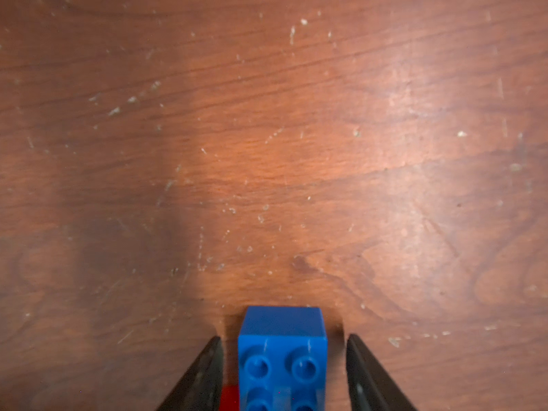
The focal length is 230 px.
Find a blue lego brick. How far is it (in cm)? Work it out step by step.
Position in the image: (282, 341)
Opposite edges: (238, 358), (326, 358)
Span in the image = 326 − 238 = 88 px
Actual span ≈ 3.2 cm
Depth = focal length × actual span ÷ span in the image = 230 × 3.2 ÷ 88 = 8.4 cm
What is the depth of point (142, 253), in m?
0.101
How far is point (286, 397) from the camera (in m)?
0.083
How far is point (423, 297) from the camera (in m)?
0.099
